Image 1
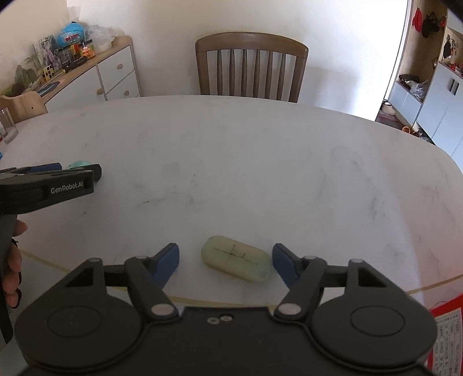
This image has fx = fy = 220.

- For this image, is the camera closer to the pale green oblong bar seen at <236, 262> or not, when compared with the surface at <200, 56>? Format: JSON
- {"answer": true}
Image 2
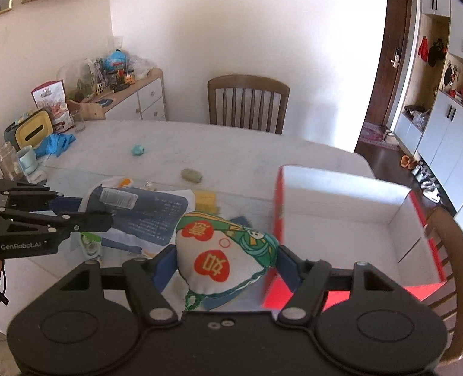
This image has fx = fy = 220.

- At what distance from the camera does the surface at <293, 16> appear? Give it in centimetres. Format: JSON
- {"answer_cm": 89.2}
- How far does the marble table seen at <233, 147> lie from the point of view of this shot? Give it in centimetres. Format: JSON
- {"answer_cm": 61.0}
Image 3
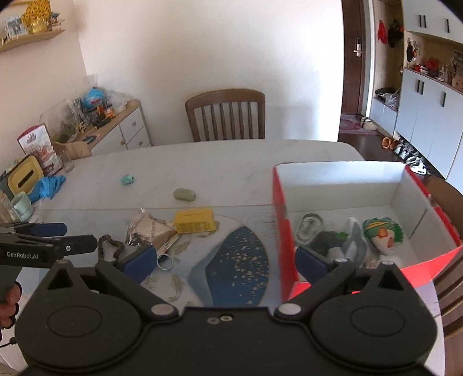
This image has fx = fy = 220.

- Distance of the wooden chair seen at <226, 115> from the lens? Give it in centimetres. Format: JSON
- {"answer_cm": 121.2}
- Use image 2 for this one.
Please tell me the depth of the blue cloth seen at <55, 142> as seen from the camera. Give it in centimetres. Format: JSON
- {"answer_cm": 59.8}
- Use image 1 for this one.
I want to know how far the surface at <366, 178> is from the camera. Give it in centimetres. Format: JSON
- {"answer_cm": 21.7}
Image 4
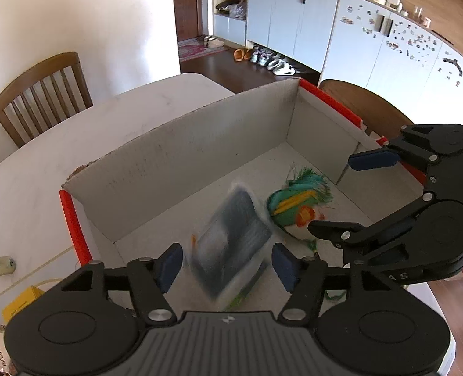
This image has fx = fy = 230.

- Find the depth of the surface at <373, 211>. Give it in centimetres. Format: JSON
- {"answer_cm": 24.4}
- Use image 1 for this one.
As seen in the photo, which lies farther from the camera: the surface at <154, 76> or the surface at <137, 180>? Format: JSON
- {"answer": "surface at <154, 76>"}
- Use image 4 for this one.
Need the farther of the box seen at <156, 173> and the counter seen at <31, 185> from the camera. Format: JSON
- {"answer": "counter"}
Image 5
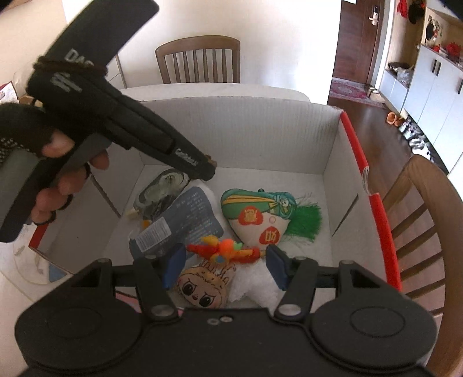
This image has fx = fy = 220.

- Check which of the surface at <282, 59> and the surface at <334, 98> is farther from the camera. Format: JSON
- {"answer": "surface at <334, 98>"}
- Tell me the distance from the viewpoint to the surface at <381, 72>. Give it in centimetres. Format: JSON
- {"answer_cm": 182.4}
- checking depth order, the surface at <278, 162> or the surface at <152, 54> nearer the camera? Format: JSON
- {"answer": "surface at <278, 162>"}
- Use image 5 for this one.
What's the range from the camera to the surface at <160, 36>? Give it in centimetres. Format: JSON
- {"answer_cm": 91.6}
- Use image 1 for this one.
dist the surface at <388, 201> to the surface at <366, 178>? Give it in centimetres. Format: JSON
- {"answer_cm": 3.8}
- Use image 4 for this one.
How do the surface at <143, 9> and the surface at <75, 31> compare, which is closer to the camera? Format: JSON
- {"answer": "surface at <75, 31>"}
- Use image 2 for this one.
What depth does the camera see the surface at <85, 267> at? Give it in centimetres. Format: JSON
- {"answer_cm": 7.5}
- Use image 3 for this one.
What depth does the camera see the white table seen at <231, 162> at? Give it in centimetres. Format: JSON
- {"answer_cm": 56.6}
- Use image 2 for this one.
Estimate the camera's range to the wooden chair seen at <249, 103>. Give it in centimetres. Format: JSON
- {"answer_cm": 123.1}
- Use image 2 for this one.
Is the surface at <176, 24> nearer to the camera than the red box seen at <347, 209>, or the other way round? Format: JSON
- {"answer": "red box seen at <347, 209>"}
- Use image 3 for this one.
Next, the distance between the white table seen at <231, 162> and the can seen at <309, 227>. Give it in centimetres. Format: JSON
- {"answer_cm": 28.9}
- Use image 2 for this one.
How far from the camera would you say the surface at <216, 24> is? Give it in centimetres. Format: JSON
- {"answer_cm": 99.2}
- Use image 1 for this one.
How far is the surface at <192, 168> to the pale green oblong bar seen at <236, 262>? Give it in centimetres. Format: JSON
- {"answer_cm": 11.7}
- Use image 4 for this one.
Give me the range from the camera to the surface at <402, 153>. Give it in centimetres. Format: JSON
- {"answer_cm": 15.1}
